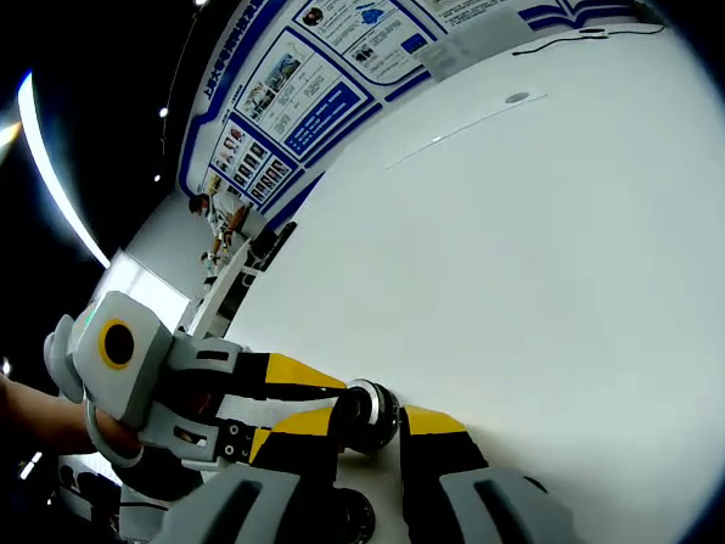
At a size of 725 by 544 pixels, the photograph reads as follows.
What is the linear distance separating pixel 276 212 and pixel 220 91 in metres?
1.916

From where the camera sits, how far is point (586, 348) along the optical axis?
0.075m

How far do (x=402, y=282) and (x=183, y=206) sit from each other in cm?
498.6

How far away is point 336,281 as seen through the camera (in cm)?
28.5

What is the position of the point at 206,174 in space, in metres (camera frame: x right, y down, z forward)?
(-2.349, -1.498, 3.169)

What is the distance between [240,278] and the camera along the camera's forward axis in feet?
6.764

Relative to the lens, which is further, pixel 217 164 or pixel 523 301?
pixel 217 164

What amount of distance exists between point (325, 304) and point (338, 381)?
141 mm

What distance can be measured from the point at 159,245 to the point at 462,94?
4.767 m

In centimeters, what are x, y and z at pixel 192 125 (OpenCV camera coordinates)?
(-221.3, -194.5, 242.1)

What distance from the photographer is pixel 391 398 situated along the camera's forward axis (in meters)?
0.128

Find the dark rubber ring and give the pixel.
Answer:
[383, 416]

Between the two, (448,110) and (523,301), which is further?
(448,110)

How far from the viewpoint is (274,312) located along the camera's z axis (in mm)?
381

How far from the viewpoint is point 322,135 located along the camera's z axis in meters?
2.279

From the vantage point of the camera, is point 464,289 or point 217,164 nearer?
point 464,289

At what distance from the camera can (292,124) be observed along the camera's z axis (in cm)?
223.1

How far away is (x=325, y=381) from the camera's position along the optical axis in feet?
0.433
